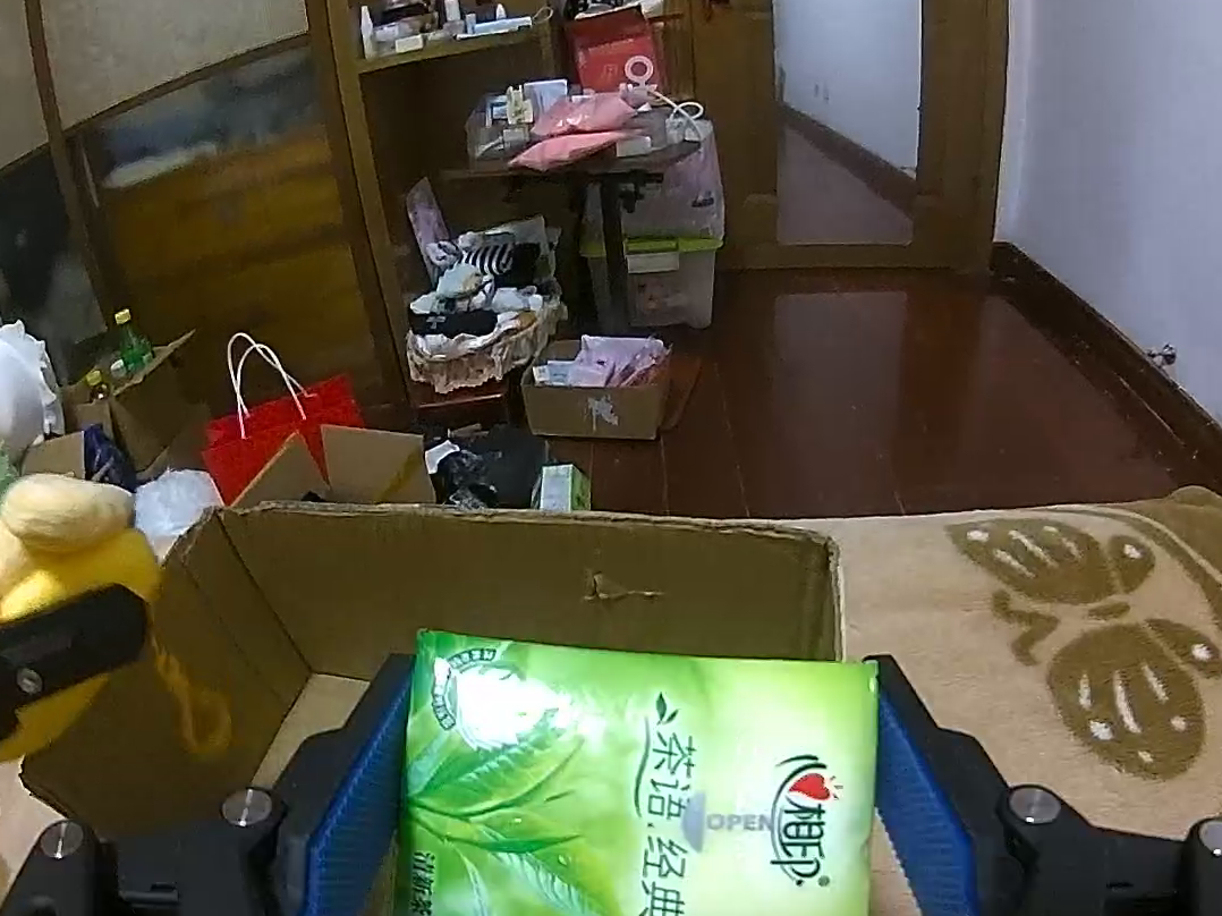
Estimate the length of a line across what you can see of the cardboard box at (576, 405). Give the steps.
True size ≈ 23.9 cm
Edges: (525, 403), (664, 409)
Size in the image = sqrt((664 - 525)^2 + (409 - 403)^2) = 139 px
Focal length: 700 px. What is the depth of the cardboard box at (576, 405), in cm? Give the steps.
Distance from the camera = focal length * true size / size in the image = 700 * 23.9 / 139 = 120.4 cm
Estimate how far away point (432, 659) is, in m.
0.10
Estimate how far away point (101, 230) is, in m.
1.11
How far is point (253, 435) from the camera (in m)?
0.80
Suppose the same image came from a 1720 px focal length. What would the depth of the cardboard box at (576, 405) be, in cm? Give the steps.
Distance from the camera = focal length * true size / size in the image = 1720 * 23.9 / 139 = 295.7 cm
